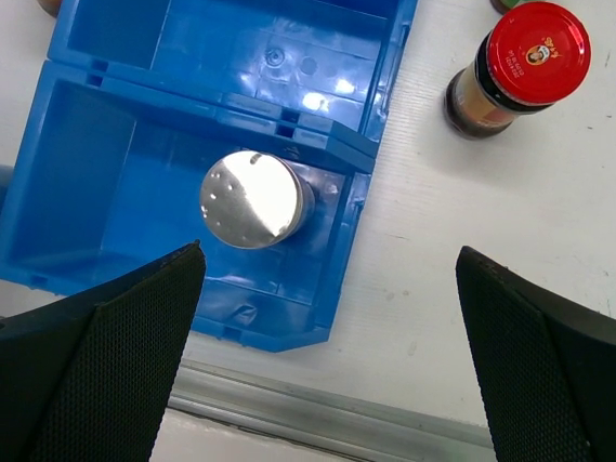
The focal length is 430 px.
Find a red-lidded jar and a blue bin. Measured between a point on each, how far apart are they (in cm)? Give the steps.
Red-lidded jar: at (531, 64), depth ≈ 26.7 cm
Blue bin: at (116, 154), depth ≈ 37.7 cm
Offset across the image ≈ 32.7 cm
Depth offset = 37.7 - 26.7 = 11.0 cm
Distance = √(offset across the image² + depth offset²) = √(32.7² + 11.0²) = 34.5 cm
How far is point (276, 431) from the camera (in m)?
0.40
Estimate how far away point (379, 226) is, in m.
0.40
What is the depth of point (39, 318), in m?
0.08
